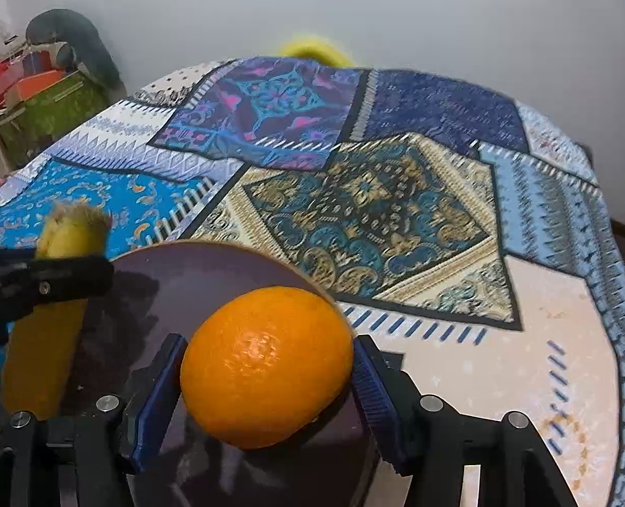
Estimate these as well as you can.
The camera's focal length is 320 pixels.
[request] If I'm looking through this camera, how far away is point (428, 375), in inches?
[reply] approx. 5.7 inches
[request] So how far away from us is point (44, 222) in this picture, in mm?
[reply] approx. 211 millimetres
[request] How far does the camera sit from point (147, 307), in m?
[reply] approx. 0.158 metres
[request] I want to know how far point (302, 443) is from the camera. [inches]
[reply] approx. 4.3 inches
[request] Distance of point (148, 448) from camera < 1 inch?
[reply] no
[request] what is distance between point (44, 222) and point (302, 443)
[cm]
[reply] approx. 28.2 centimetres
